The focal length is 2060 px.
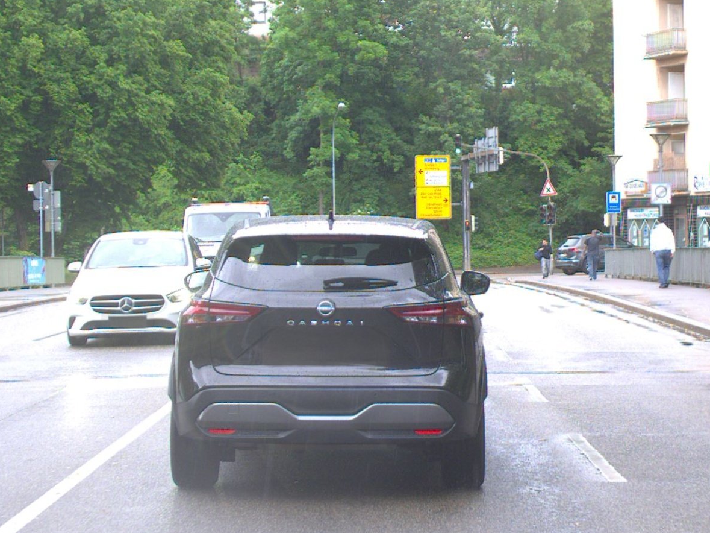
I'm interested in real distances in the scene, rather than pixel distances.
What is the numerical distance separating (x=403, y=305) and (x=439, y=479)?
3.12ft

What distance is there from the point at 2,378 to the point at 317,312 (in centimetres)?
1163

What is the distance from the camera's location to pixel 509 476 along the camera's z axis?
42.4 ft

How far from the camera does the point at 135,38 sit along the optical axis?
80.1 metres

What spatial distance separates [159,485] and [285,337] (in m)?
1.75

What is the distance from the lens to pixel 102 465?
13360mm

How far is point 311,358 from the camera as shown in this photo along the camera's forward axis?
36.3ft

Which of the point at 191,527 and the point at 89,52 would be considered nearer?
the point at 191,527

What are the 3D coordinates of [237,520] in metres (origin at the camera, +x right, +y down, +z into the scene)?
(-0.62, 1.34, 11.00)

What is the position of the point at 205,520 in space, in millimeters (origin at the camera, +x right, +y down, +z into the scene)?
(-799, 1340, 11031)

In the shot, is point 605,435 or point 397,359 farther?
point 605,435

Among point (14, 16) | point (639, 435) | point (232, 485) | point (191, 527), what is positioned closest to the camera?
point (191, 527)

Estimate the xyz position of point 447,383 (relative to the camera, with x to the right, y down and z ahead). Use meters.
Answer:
(0.49, 0.63, 11.06)

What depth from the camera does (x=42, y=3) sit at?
7804 centimetres

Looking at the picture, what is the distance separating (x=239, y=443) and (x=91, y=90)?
68.6 metres

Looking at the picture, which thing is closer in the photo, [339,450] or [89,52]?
[339,450]

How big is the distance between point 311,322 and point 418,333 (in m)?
0.58

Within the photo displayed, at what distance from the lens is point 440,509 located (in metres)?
11.2

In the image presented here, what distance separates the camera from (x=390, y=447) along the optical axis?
11046mm

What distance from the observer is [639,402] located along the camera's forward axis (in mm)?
18540

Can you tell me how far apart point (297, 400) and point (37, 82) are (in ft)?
225

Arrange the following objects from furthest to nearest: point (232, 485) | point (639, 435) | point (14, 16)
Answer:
point (14, 16) > point (639, 435) > point (232, 485)

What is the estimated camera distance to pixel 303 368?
11.1m
